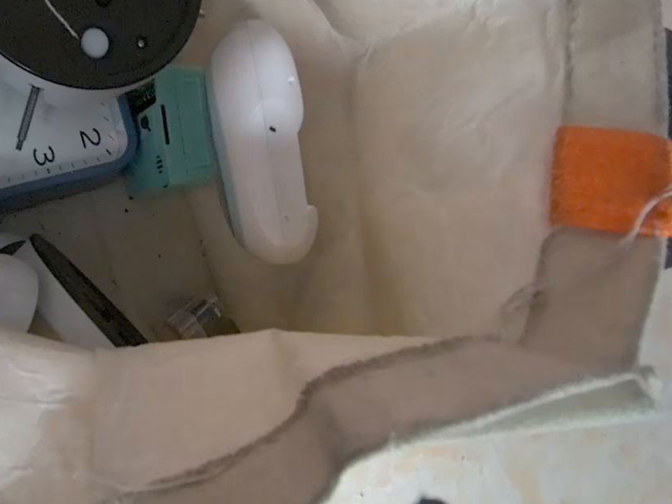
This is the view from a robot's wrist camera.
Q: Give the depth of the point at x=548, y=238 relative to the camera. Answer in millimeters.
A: The point at x=548, y=238 sits about 189mm away.
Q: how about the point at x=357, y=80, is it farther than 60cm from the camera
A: no
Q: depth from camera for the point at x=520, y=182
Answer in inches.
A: About 8.0in from the camera.
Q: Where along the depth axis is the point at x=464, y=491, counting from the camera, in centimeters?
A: I'd estimate 43.6cm.
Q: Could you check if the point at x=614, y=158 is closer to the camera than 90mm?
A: no
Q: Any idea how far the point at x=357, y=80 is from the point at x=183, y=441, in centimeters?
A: Approximately 19.1cm.
